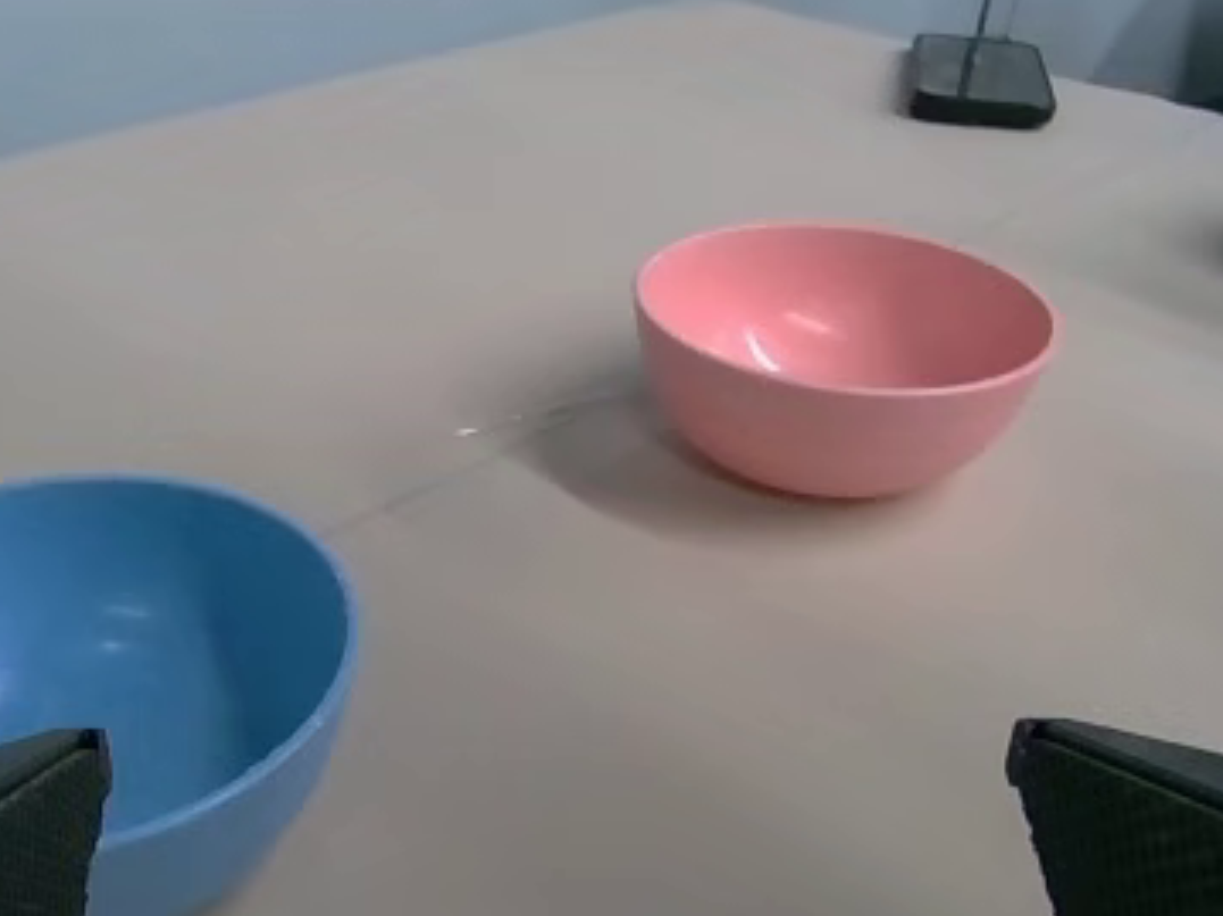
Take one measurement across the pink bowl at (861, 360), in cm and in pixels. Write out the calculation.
Actual size ~ 12.2 cm
Edge pixels: (648, 360), (1044, 360)
Size in the image = 1044 - 648 = 396 px
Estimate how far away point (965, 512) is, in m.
0.424
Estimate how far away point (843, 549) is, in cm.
41.0
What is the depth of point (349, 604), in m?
0.296
